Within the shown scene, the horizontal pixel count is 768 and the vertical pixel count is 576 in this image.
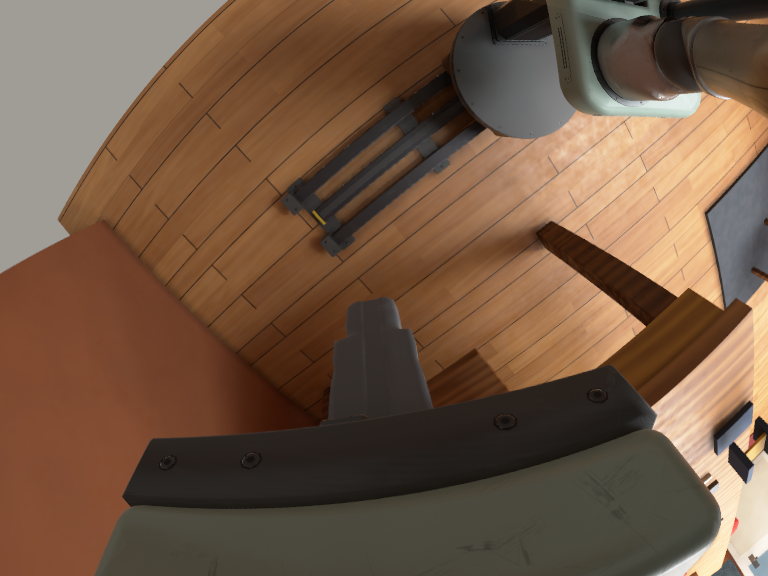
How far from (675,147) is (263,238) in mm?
1729

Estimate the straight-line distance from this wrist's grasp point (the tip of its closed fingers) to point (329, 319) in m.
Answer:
1.289

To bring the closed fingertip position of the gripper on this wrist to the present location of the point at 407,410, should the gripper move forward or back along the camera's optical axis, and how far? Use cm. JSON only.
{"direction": "back", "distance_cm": 7.0}

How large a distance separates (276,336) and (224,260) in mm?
361

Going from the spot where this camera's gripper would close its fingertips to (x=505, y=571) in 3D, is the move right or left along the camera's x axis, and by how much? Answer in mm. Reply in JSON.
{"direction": "right", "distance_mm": 21}

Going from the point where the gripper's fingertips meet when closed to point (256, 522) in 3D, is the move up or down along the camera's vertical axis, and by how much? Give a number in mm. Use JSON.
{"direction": "down", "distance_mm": 25}

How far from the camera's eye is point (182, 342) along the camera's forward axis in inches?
48.59

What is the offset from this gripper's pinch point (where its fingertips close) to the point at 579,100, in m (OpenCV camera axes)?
(0.345, -0.340, 0.384)

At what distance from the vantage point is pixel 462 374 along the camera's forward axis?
118.3 cm

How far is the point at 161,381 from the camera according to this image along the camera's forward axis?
1038 mm

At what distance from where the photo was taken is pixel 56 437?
24.16 inches

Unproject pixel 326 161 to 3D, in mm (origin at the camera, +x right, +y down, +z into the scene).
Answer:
(-190, -417, 1200)

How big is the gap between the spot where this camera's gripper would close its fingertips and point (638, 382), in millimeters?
689

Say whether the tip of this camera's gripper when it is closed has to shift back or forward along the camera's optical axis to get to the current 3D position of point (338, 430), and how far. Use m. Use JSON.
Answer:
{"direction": "back", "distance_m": 0.090}

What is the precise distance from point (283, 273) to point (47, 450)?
38.28 inches

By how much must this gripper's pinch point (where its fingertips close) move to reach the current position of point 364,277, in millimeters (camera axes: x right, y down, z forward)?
(-66, -52, 1210)

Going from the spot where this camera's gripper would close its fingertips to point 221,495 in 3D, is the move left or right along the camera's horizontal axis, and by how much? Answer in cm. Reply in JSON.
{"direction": "left", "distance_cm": 2.6}

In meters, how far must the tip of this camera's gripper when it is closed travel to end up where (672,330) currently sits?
0.755

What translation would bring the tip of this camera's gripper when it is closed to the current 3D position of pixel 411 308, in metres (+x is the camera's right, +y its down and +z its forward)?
(0.108, 0.064, 1.272)

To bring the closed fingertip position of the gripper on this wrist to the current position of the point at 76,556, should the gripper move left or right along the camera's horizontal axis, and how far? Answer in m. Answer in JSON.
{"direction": "left", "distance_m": 0.643}
